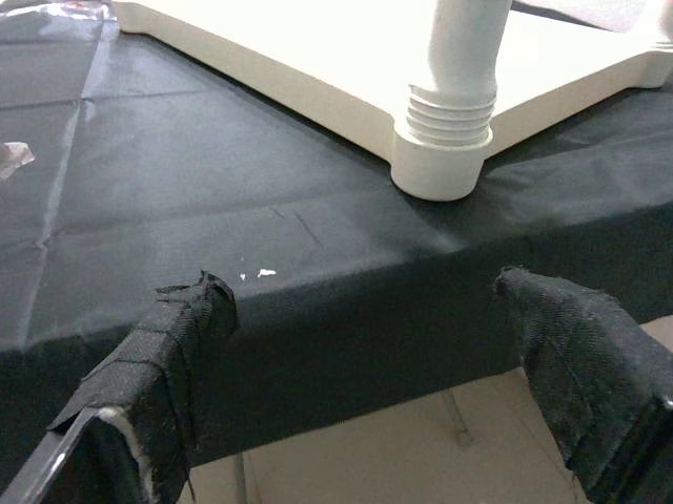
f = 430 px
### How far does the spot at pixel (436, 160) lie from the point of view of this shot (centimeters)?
Approximately 22.9 centimeters

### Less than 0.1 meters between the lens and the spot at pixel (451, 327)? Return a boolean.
False

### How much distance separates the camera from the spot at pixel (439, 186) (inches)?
Approximately 9.4 inches

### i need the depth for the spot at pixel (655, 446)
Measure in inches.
Approximately 2.4 inches

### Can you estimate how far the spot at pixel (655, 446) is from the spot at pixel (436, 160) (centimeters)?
Approximately 18.4 centimeters

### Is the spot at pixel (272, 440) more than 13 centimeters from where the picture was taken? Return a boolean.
True

